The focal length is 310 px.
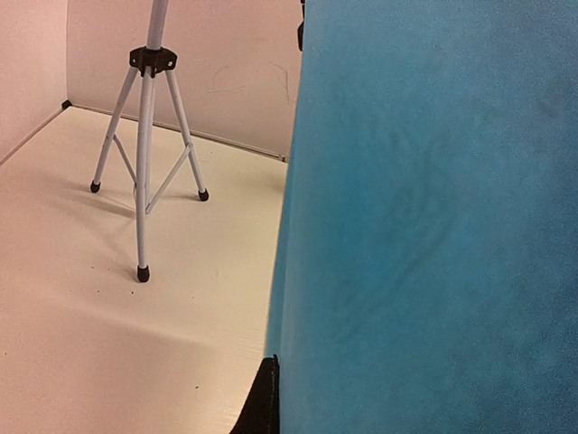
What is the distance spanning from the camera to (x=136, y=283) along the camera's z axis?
0.438m

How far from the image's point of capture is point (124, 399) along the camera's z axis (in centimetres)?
31.0

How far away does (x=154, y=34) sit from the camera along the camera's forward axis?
31.0 centimetres

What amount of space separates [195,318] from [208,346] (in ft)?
0.158

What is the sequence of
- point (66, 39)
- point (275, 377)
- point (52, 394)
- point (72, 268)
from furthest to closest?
point (66, 39) → point (72, 268) → point (52, 394) → point (275, 377)

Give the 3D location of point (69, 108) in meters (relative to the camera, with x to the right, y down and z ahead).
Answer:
(-0.604, -0.297, 0.704)

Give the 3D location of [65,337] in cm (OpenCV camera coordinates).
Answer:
(-30.4, 17.7, 33.4)

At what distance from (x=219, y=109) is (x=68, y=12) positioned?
52.2 centimetres

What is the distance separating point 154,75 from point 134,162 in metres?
0.346

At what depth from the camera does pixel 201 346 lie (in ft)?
1.321

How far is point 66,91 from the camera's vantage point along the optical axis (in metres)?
0.712

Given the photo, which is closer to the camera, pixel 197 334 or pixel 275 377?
pixel 275 377

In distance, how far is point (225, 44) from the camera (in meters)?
0.652

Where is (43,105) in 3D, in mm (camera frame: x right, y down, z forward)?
(-641, -287, 625)

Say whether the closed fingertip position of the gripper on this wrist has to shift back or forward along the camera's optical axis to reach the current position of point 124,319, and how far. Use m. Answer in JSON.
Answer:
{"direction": "forward", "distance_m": 0.297}

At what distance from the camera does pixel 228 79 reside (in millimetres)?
714

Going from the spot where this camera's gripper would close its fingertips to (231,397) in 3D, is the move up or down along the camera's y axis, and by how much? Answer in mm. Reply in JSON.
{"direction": "down", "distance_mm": 198}

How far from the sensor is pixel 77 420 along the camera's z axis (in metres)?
0.265

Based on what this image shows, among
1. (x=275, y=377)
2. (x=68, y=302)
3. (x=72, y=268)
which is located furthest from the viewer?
(x=72, y=268)

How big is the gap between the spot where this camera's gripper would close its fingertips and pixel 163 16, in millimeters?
378

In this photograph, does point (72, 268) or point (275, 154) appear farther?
point (275, 154)

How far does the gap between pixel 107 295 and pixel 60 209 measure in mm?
214

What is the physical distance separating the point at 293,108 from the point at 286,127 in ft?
0.182

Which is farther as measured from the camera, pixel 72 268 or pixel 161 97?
pixel 161 97

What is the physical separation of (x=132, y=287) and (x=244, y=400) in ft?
0.778

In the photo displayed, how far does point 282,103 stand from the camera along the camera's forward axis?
755mm

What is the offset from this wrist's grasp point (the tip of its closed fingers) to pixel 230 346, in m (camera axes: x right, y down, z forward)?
(-0.073, 0.144, 0.323)
